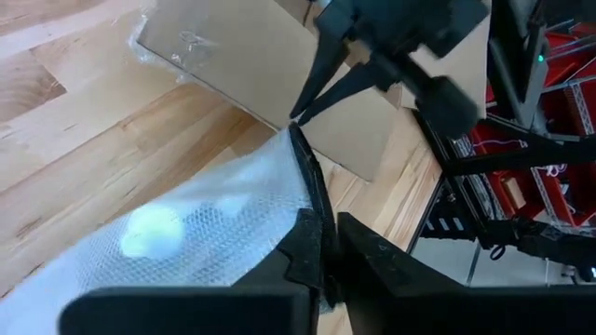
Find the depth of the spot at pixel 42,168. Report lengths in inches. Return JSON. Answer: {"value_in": 10.6}
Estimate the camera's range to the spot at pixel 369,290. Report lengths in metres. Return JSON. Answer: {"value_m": 0.066}
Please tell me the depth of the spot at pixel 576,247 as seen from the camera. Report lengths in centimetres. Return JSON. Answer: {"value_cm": 65.0}
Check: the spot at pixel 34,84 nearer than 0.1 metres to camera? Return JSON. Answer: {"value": false}
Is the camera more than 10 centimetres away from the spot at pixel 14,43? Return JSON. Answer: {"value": true}
